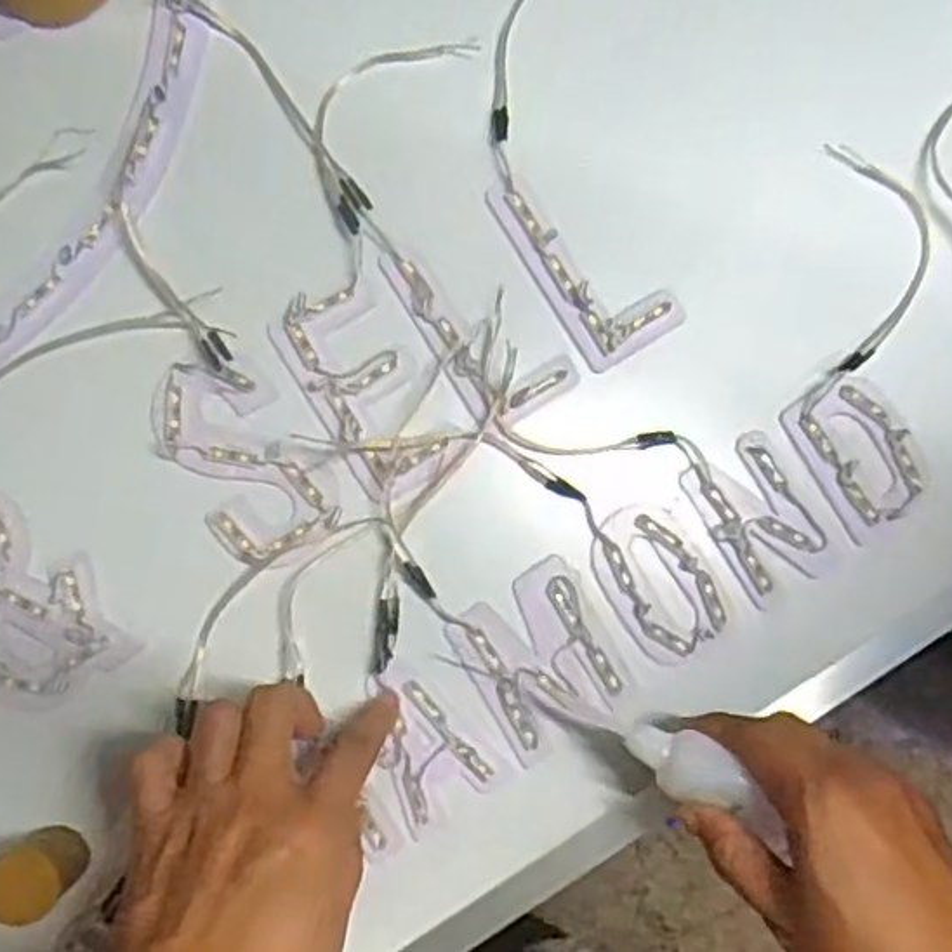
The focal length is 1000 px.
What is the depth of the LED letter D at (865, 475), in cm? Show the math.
Edges: (805, 394), (889, 522)
Actual size ~ 7.9 cm
Apparent size = sqrt((889 - 805)**2 + (522 - 394)**2) = 153 px
Distance from the camera = focal length * actual size / apparent size = 1000 * 7.9 / 153 = 51.6 cm
